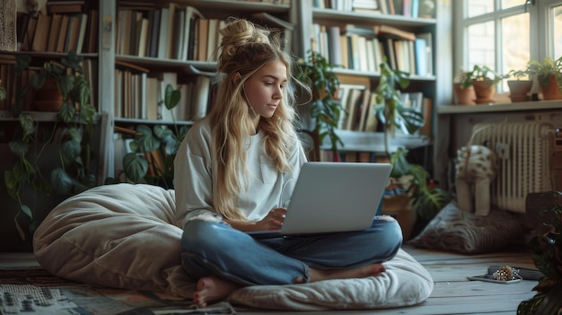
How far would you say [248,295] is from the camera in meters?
2.41

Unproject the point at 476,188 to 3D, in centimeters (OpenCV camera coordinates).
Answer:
(106, 17, 440)

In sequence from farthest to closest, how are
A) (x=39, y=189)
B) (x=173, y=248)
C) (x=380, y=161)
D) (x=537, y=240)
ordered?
1. (x=380, y=161)
2. (x=39, y=189)
3. (x=173, y=248)
4. (x=537, y=240)

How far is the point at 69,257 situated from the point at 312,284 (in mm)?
938

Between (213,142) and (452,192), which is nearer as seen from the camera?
(213,142)

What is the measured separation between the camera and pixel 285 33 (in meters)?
4.70

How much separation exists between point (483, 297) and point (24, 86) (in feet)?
8.74

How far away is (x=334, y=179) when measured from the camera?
2375mm

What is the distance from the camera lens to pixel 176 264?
2.69m

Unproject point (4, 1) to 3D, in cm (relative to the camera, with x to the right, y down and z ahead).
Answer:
(-106, -60, 310)

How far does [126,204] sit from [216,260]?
0.87 metres

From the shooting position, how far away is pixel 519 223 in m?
4.39

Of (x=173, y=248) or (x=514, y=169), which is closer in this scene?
(x=173, y=248)

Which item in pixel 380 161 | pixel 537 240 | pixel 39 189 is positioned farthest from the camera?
pixel 380 161

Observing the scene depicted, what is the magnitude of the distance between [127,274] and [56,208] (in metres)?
0.63

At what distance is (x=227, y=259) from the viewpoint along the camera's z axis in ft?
7.94

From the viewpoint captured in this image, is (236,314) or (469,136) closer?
(236,314)

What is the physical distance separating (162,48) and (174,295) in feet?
7.27

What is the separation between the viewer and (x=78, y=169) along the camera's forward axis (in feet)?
13.8

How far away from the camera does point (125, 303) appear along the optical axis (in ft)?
8.04

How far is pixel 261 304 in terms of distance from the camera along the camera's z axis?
7.87 ft

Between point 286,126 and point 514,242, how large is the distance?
2000 millimetres

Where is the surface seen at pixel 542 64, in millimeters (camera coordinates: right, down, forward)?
(1397, -498, 4328)
